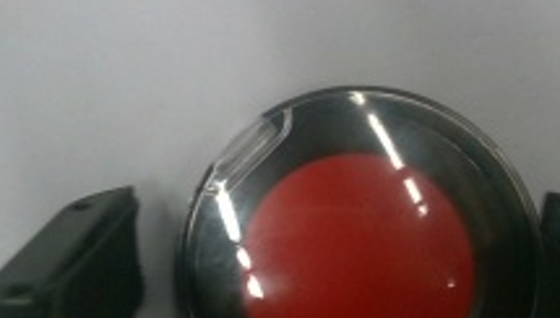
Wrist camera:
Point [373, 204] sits 9.7 cm from the camera.
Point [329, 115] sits 9.8 cm from the camera.
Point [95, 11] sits 11.0 cm from the camera.
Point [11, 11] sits 11.0 cm from the camera.
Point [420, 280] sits 9.5 cm from the camera.
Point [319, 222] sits 9.6 cm from the camera.
